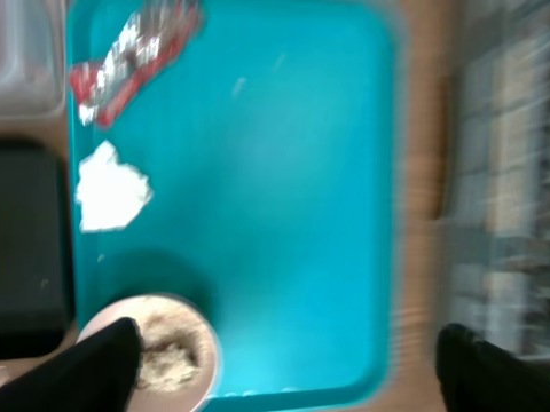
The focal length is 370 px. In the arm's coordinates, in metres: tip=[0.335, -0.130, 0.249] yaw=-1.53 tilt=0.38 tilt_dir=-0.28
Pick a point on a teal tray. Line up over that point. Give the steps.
Teal tray: pixel (258, 131)
Spot straight below the gripper: (255, 214)
Error right in the picture ≈ 0.002 m
Error up in the picture ≈ 0.080 m
Picture right, in the arm's axes = (cos(yaw), sin(yaw)) = (cos(-1.53), sin(-1.53)) = (0.041, -0.999)
Picture up, in the arm's axes = (-sin(yaw), cos(yaw)) = (0.999, 0.041)
Move = error right · picture right + error up · picture up = 0.002 · (0.041, -0.999) + 0.080 · (0.999, 0.041) = (0.080, 0.001) m
Goal = tip + move = (0.335, -0.130) + (0.080, 0.001) = (0.415, -0.129) m
Length of the move = √(0.080² + 0.001²) = 0.080 m
Lined up to begin with (within 0.02 m)? 0.080 ≥ 0.02, so no
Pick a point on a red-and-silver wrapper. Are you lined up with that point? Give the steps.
Red-and-silver wrapper: pixel (108, 81)
Spot straight below the gripper: (255, 214)
Error right in the picture ≈ -0.119 m
Error up in the picture ≈ 0.112 m
Picture right, in the arm's axes = (cos(yaw), sin(yaw)) = (cos(-1.53), sin(-1.53)) = (0.041, -0.999)
Picture up, in the arm's axes = (-sin(yaw), cos(yaw)) = (0.999, 0.041)
Move = error right · picture right + error up · picture up = -0.119 · (0.041, -0.999) + 0.112 · (0.999, 0.041) = (0.107, 0.123) m
Goal = tip + move = (0.335, -0.130) + (0.107, 0.123) = (0.442, -0.007) m
Length of the move = √(0.107² + 0.123²) = 0.163 m
Lined up (within 0.02 m)? 0.163 ≥ 0.02, so no
